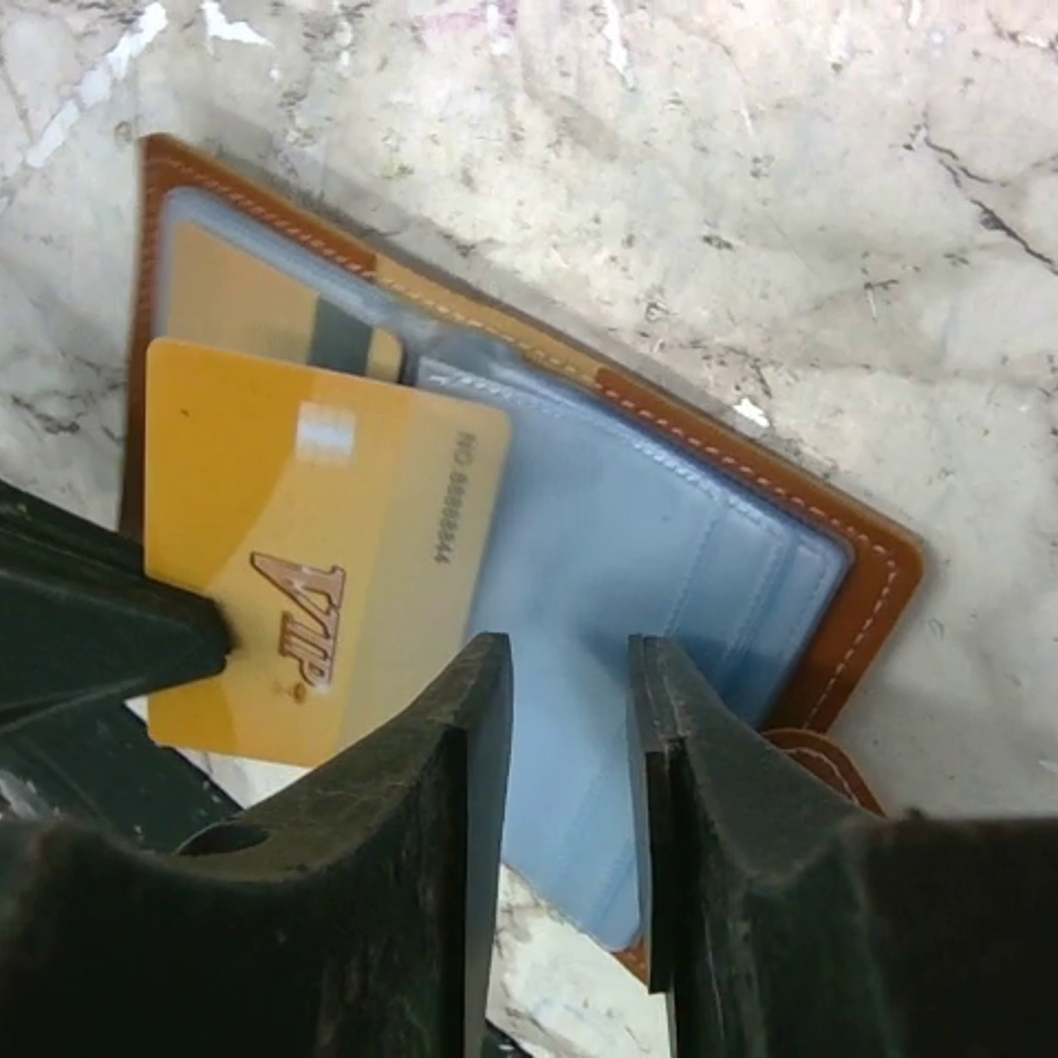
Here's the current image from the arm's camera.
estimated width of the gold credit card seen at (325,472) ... 5 centimetres
